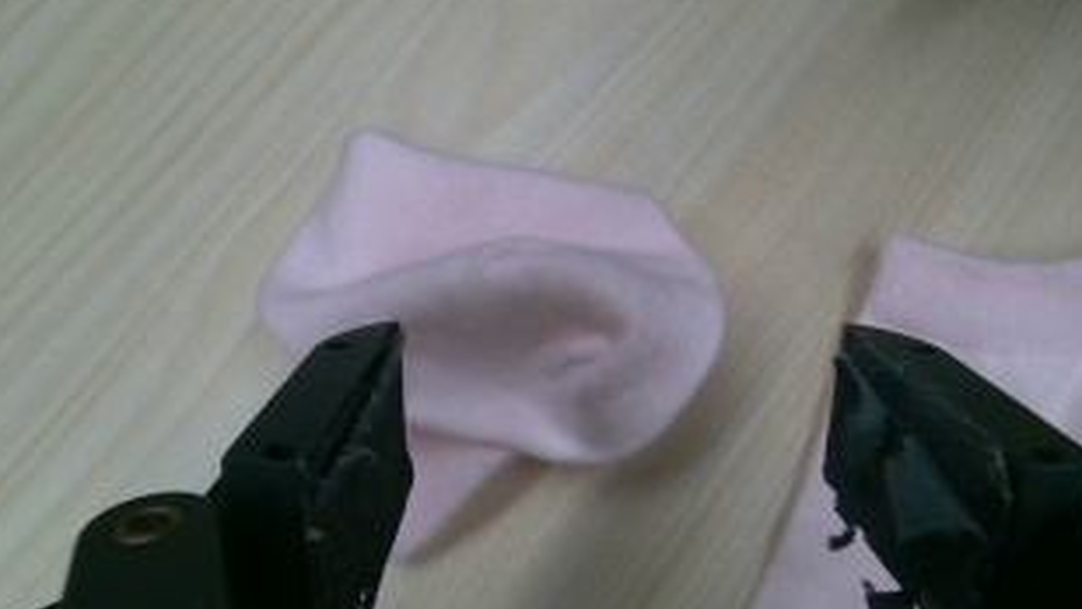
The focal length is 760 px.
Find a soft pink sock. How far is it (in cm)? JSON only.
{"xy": [544, 285], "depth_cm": 13.8}
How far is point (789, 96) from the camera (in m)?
0.180
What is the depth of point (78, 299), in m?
0.175
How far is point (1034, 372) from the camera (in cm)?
15.1
